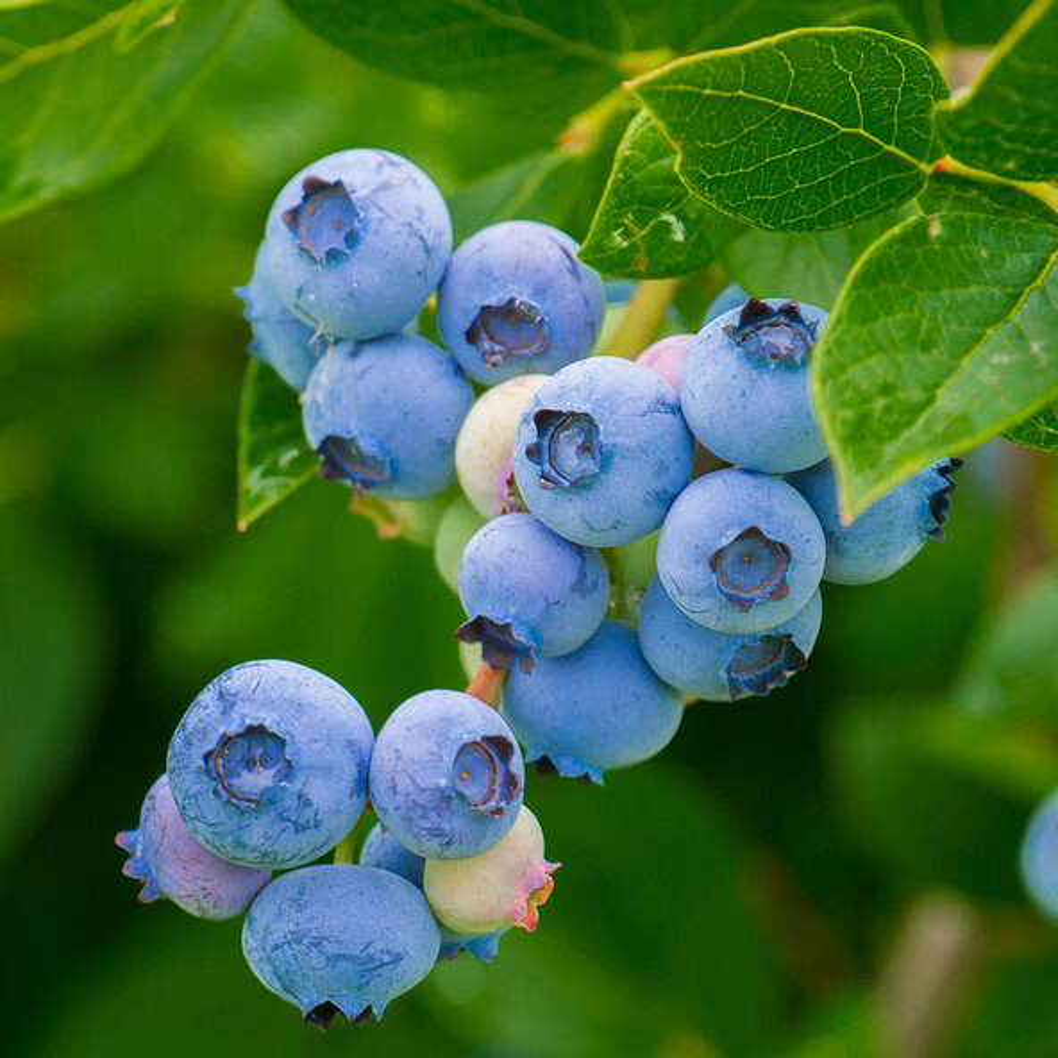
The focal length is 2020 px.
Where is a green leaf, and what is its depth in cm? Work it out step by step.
Location: (801, 125)
Edge pixels: (662, 129), (930, 122)
Span in the image = sqrt((930 - 662)^2 + (129 - 122)^2) = 268 px
Physical span ≈ 2.0 cm
Depth = focal length * physical span / span in the image = 2020 * 2.0 / 268 = 15.1 cm
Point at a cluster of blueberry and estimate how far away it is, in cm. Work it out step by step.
Location: (528, 579)
Edge pixels: (285, 994), (728, 293)
Span in the image = sqrt((728 - 285)^2 + (994 - 293)^2) = 829 px
Physical span ≈ 6.3 cm
Depth = focal length * physical span / span in the image = 2020 * 6.3 / 829 = 15.4 cm
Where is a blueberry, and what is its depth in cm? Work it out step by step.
Location: (270, 764)
Edge pixels: (222, 856), (319, 672)
Span in the image = sqrt((319 - 222)^2 + (856 - 672)^2) = 208 px
Physical span ≈ 1.5 cm
Depth = focal length * physical span / span in the image = 2020 * 1.5 / 208 = 14.6 cm
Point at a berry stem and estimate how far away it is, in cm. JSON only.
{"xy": [642, 317], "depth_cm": 17.8}
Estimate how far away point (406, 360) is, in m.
0.171
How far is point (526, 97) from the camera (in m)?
0.210
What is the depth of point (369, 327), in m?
0.168
